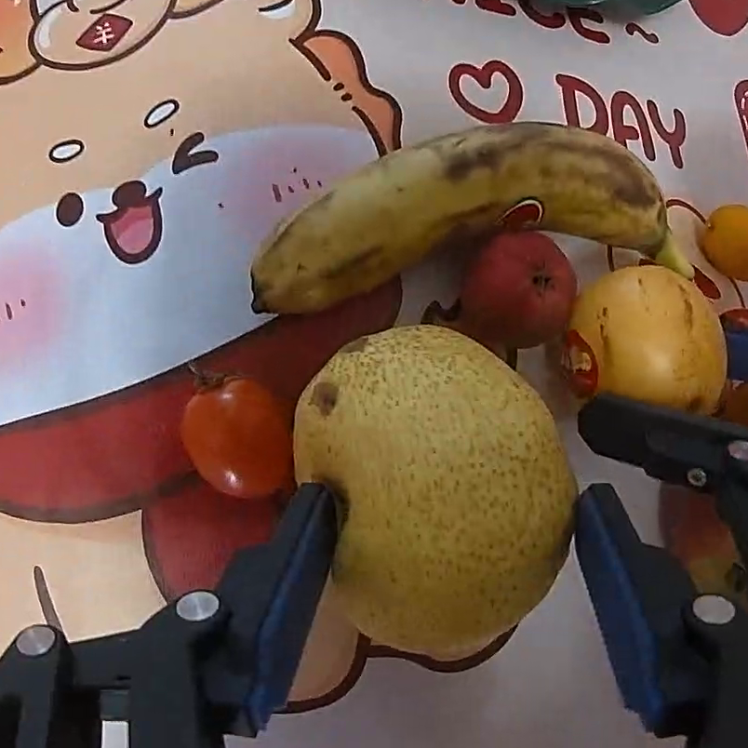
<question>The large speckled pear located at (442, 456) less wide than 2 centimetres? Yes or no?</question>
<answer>no</answer>
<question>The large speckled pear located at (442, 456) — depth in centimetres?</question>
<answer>10.5 centimetres</answer>
